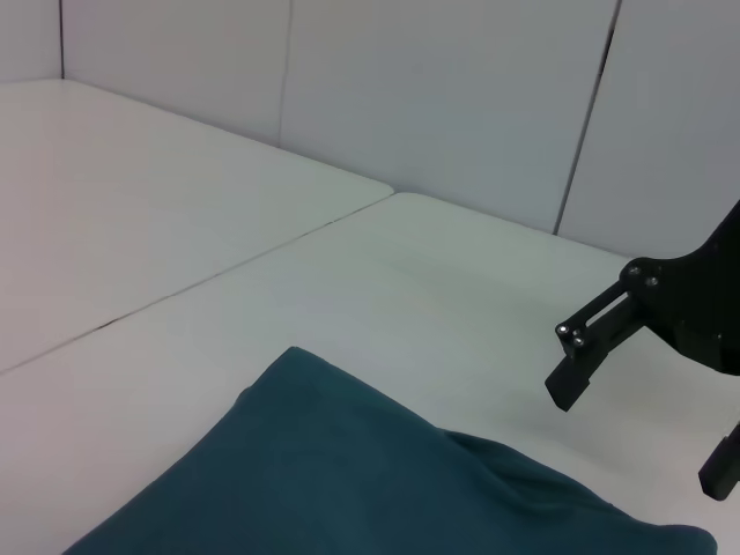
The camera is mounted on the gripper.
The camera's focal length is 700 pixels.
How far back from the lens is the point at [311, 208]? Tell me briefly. The depth is 755 mm.
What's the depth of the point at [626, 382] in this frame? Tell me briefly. Looks like 528 mm.
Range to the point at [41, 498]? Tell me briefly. Approximately 336 mm.
